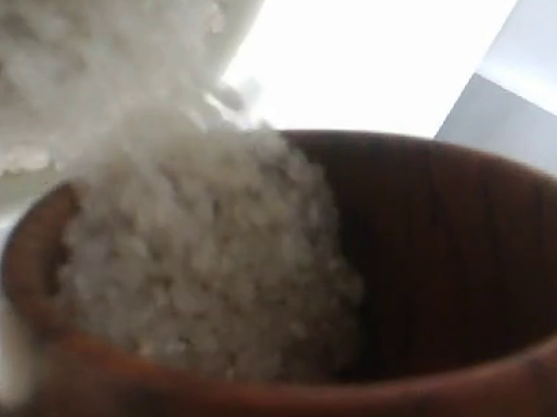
depth at the point at x=258, y=77: 24.9 cm
the point at x=545, y=372 camera distance: 6.0 cm
the point at x=468, y=103 camera range: 47.0 cm
the point at x=548, y=401 depth value: 6.1 cm
which nearer the point at x=502, y=114 vs the point at x=33, y=77: the point at x=33, y=77
measured distance the point at x=33, y=77 to the point at x=548, y=401: 9.6 cm
estimated depth of the point at x=117, y=8: 12.3 cm
Distance (the point at x=468, y=103, the point at x=258, y=77): 26.4 cm
